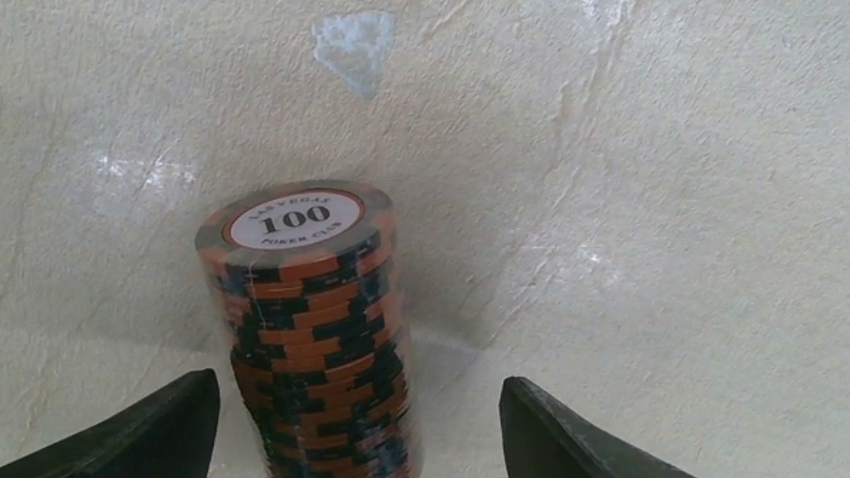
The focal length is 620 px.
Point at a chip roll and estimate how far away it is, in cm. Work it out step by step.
Location: (318, 346)
Endpoints: (231, 362), (407, 343)
Span in the image = √((407 - 231)² + (362 - 343)²) = 177 px
Real span ≈ 3.6 cm
Depth = focal length · real span / span in the image = 620 · 3.6 / 177 = 12.6 cm
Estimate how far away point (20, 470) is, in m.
0.09
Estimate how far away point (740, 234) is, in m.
0.15
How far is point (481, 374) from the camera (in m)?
0.17
